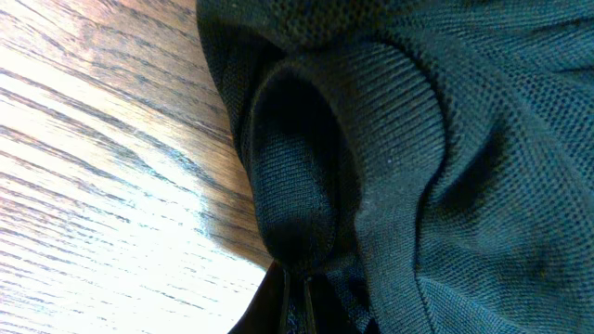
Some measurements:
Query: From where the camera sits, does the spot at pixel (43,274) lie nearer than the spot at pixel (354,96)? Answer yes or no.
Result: no
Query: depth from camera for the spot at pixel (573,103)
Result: 79 millimetres
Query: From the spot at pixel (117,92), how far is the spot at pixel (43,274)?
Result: 65 millimetres
